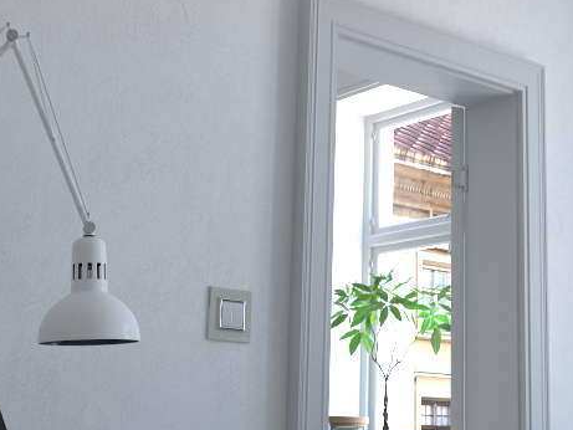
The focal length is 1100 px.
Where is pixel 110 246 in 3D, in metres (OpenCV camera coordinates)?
(-0.40, 0.07, 2.53)

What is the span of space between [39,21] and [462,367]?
5.68ft

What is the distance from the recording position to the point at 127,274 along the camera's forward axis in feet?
8.37

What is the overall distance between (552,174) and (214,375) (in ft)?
4.76

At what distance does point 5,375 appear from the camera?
7.68 ft

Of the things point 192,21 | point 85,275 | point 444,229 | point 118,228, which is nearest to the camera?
point 85,275

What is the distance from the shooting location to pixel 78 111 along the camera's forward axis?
2.53m

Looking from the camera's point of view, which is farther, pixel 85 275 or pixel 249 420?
pixel 249 420

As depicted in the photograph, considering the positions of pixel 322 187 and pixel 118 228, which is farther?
pixel 322 187

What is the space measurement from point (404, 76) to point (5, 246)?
1.42m

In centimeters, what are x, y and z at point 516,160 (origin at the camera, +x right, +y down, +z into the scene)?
(71, -17, 340)

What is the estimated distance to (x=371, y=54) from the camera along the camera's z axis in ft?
10.3

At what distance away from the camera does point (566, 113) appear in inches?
143

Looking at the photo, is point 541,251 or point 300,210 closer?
point 300,210

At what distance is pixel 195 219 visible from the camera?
2.68 meters

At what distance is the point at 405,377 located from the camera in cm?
536

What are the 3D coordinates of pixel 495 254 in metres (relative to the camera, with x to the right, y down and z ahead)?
(0.65, 0.12, 3.41)

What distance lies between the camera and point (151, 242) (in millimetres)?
2599

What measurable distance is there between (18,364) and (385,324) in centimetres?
335

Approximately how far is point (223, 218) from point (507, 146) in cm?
113

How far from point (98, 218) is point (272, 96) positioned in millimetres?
617

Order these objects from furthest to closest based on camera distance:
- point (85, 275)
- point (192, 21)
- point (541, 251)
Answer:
point (541, 251) > point (192, 21) > point (85, 275)

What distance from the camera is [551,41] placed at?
363cm
